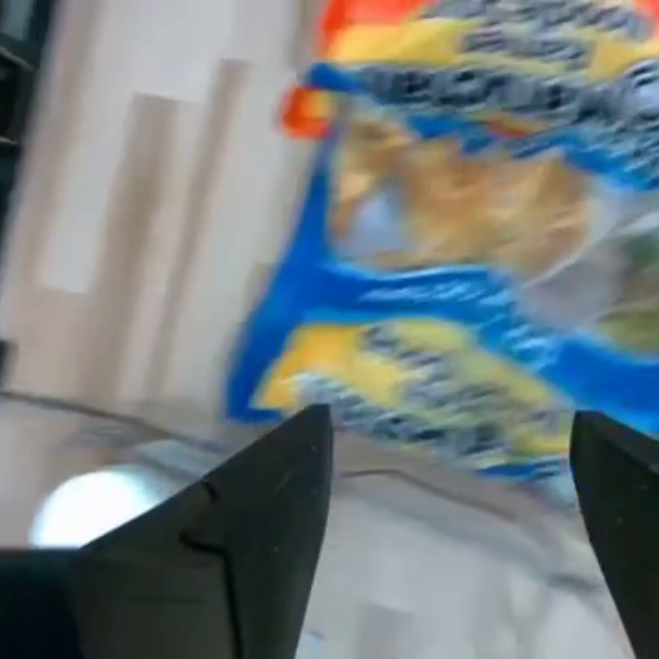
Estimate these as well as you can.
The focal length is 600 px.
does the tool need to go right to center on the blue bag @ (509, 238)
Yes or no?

Yes.

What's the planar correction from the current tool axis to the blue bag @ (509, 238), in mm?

right by 18; up by 24

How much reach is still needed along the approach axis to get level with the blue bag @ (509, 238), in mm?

59

